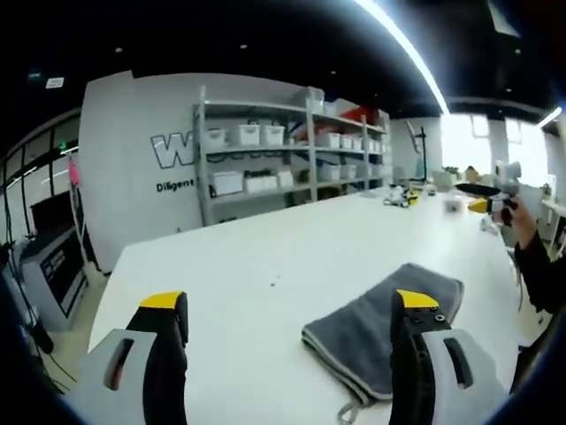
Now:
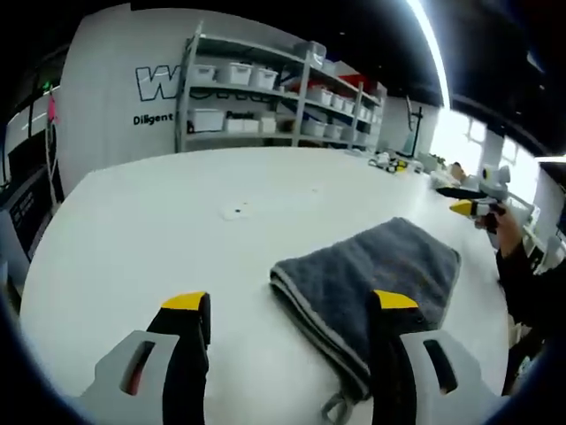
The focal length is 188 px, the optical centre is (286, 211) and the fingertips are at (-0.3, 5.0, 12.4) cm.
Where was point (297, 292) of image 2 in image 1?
[321, 344]
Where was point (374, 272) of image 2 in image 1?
[377, 320]
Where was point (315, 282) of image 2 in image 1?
[333, 335]
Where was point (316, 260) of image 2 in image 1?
[335, 318]
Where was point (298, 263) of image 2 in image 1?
[321, 322]
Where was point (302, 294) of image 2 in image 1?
[324, 344]
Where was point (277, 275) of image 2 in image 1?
[306, 334]
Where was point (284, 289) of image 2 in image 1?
[312, 342]
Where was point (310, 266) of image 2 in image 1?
[331, 323]
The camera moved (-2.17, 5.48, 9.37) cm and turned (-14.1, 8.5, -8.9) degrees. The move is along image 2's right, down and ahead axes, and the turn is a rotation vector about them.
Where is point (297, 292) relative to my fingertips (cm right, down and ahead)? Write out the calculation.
Match in image 1: (321, 344)
Lens distortion: too large to triangulate
Depth by eye ≈ 16.7 cm
Right of the camera ≈ 1.1 cm
Down from the camera ≈ 7.7 cm
Offset = (right, down, depth) - fingertips = (1.1, 7.7, 16.7) - (-0.3, 5.0, 12.4) = (1.4, 2.7, 4.3) cm
Between the fingers? no
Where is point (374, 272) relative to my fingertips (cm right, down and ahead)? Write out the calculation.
Match in image 1: (377, 320)
Lens distortion: too large to triangulate
Depth by eye ≈ 20.0 cm
Right of the camera ≈ 10.7 cm
Down from the camera ≈ 7.3 cm
Offset = (right, down, depth) - fingertips = (10.7, 7.3, 20.0) - (-0.3, 5.0, 12.4) = (11.0, 2.3, 7.6) cm
Between the fingers? no
